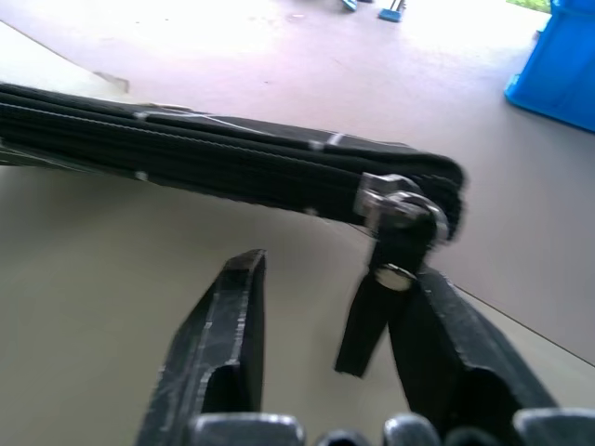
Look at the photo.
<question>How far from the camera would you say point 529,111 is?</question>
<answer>266 mm.</answer>
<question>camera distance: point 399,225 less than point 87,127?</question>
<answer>Yes.</answer>
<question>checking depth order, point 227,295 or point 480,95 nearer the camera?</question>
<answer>Point 227,295.</answer>
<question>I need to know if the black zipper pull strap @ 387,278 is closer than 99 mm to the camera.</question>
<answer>Yes.</answer>
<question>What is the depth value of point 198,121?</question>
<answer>95 mm.</answer>
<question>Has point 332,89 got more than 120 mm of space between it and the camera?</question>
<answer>Yes.</answer>
